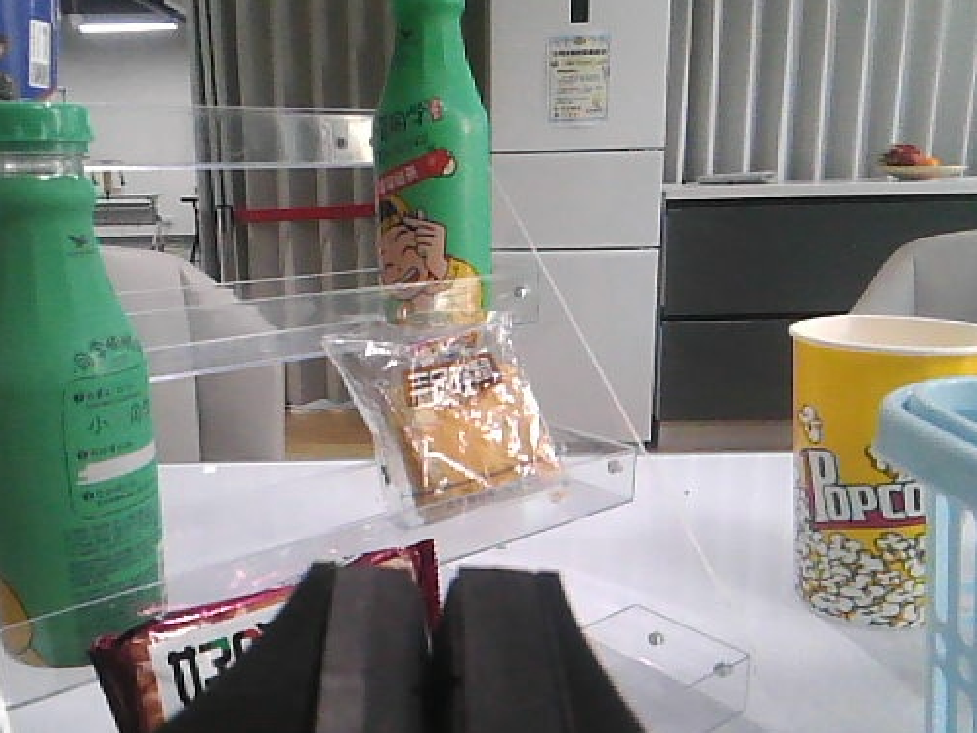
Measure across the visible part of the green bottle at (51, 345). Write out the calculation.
Physical size ≈ 19.9 cm
Edge pixels: (28, 103), (83, 661)
Size in the image = √((83 − 28)² + (661 − 103)²) = 561 px
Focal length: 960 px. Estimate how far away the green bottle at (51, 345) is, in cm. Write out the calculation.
Depth = focal length × physical size / size in the image = 960 × 19.9 / 561 = 34.1 cm
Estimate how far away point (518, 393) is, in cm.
51.8
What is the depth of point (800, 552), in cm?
62.8
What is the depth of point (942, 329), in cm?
60.8
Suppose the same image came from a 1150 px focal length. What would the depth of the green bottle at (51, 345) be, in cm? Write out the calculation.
Depth = focal length × physical size / size in the image = 1150 × 19.9 / 561 = 40.8 cm
